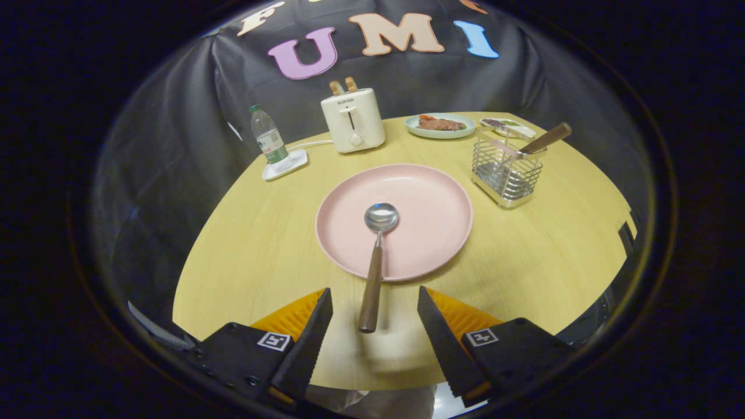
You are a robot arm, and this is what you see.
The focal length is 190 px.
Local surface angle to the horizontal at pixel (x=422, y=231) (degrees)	2 deg
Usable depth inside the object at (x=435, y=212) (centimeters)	2.4 cm
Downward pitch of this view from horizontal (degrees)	45 deg
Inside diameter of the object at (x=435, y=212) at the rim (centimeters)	20.3 cm
